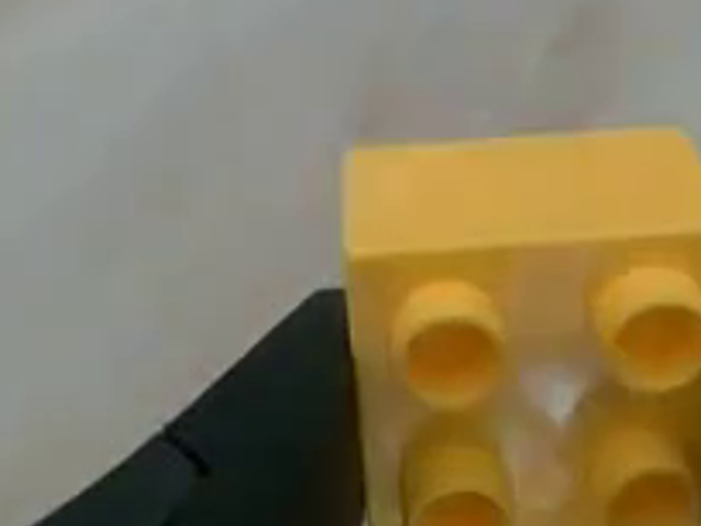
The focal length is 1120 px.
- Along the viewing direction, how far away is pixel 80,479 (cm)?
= 28.4
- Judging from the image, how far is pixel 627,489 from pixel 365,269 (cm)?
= 2.9
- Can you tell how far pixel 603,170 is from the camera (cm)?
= 9.4
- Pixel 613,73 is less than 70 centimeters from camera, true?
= yes
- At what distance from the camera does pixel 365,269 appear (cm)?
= 8.6
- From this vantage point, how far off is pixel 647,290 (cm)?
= 8.3
